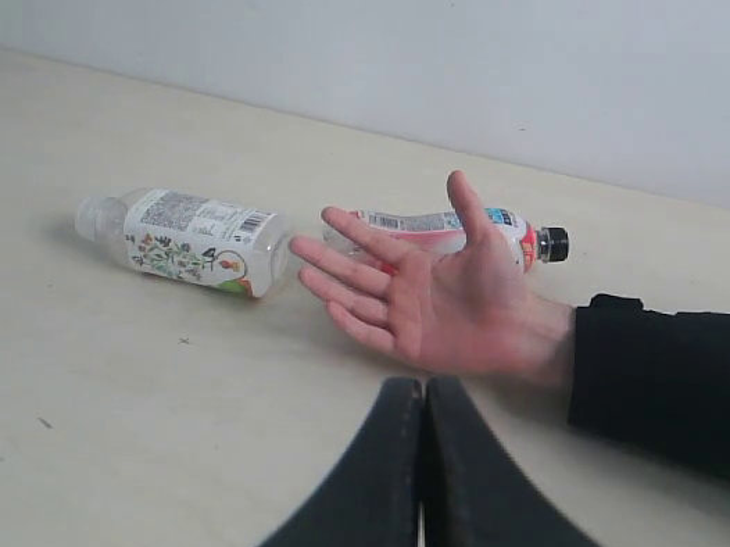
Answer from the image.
Side to side, the width of the bottle @ (225, 246) is about 6.8 cm.
The object referred to as the bottle @ (225, 246) is roughly 18.4 cm long.
A straight line from the bottle @ (225, 246) to the black cap @ (558, 239) would be 27.7 cm long.
